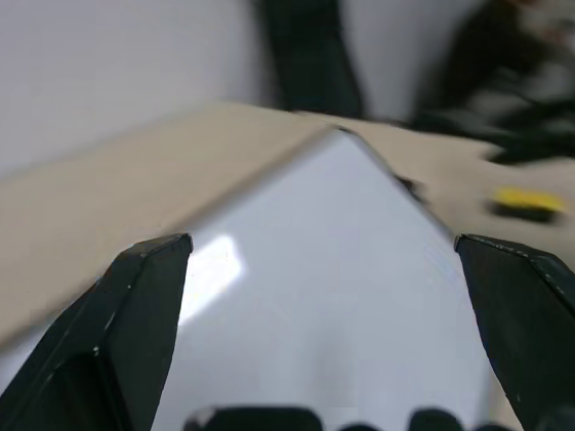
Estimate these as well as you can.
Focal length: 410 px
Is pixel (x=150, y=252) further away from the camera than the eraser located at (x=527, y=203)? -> no
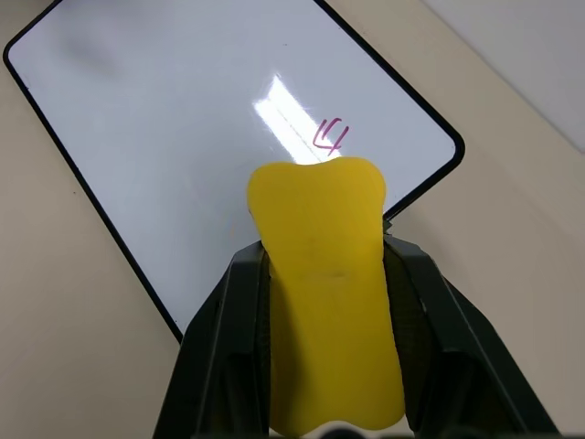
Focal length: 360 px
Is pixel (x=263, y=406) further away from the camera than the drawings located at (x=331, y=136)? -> no
